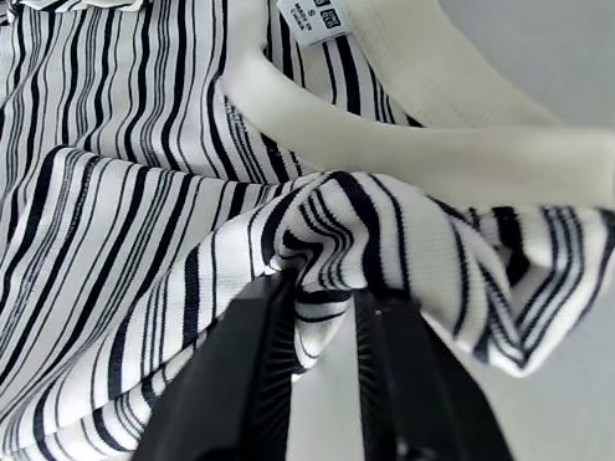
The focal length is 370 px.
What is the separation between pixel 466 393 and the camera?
0.183ft

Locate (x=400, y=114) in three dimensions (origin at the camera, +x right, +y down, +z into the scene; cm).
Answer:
(3.0, -3.6, 12.0)

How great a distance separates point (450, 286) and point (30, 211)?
15.4 centimetres

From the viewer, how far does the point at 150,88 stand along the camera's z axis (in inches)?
6.42

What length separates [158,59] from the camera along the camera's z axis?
0.547ft

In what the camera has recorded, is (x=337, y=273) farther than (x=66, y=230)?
No

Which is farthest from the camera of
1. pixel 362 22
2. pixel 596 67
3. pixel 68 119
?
pixel 68 119

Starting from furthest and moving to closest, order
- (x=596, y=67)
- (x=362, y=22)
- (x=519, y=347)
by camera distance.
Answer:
(x=362, y=22)
(x=596, y=67)
(x=519, y=347)

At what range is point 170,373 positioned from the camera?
10.1cm

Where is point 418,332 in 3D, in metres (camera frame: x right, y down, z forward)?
(0.019, 0.018, 0.063)

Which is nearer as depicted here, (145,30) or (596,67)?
(596,67)

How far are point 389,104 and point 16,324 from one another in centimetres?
15.1

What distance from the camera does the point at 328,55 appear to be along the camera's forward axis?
0.13m

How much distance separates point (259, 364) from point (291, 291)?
0.073 ft

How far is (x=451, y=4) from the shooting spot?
0.399 feet

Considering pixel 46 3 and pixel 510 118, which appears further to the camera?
pixel 46 3

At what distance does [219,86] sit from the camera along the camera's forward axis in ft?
0.48

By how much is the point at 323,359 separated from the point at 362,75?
9.2 cm

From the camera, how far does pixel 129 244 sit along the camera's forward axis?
0.431ft

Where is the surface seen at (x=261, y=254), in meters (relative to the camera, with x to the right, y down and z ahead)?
(-0.012, 0.006, 0.096)

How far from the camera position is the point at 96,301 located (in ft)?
0.42

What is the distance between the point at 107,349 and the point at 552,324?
0.12 metres

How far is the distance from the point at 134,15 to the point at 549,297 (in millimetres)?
194
